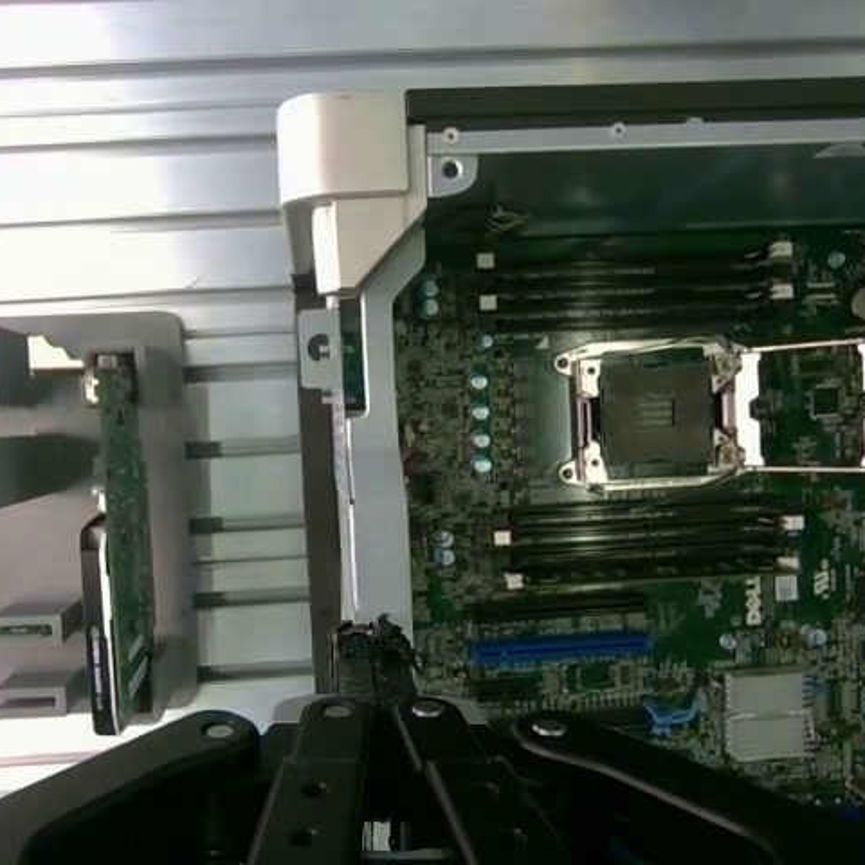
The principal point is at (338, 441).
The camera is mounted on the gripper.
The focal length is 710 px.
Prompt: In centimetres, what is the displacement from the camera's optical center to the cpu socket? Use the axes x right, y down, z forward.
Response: [16.0, -2.2, 35.8]

